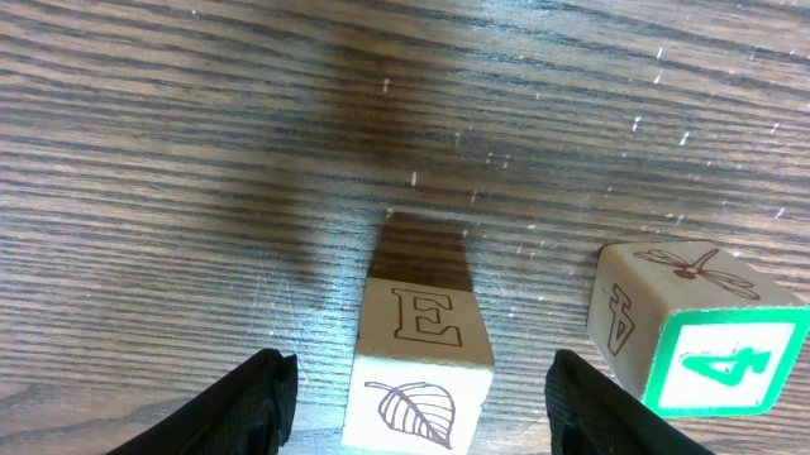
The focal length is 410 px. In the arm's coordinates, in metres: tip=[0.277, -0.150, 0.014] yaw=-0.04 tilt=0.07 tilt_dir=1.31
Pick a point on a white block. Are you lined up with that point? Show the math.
White block: pixel (423, 368)
Spot straight below the gripper: (403, 374)
Gap right in the image ~ 0.004 m
Gap up in the image ~ 0.008 m
Image right, in the arm's axes = (cos(yaw), sin(yaw)) = (cos(-0.04), sin(-0.04)) = (0.999, -0.040)
Image up, in the arm's axes = (-sin(yaw), cos(yaw)) = (0.040, 0.999)
Move = gap right * image right + gap up * image up = 0.004 * (0.999, -0.040) + 0.008 * (0.040, 0.999) = (0.004, 0.008) m
New position = tip + move = (0.277, -0.150) + (0.004, 0.008) = (0.281, -0.142) m
Distance to move = sqrt(0.004**2 + 0.008**2) = 0.009 m
Lined up (within 0.02 m)? 0.009 < 0.02, so yes
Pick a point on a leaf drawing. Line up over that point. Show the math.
Leaf drawing: pixel (418, 406)
Spot straight below the gripper: (403, 374)
Gap right in the image ~ 0.003 m
Gap up in the image ~ -0.001 m
Image right, in the arm's axes = (cos(yaw), sin(yaw)) = (cos(-0.04), sin(-0.04)) = (0.999, -0.040)
Image up, in the arm's axes = (-sin(yaw), cos(yaw)) = (0.040, 0.999)
Move = gap right * image right + gap up * image up = 0.003 * (0.999, -0.040) + (-0.001) * (0.040, 0.999) = (0.003, -0.001) m
New position = tip + move = (0.277, -0.150) + (0.003, -0.001) = (0.280, -0.151) m
Distance to move = sqrt(0.003**2 + (-0.001)**2) = 0.003 m
Lined up already (within 0.02 m)? 0.003 < 0.02, so yes
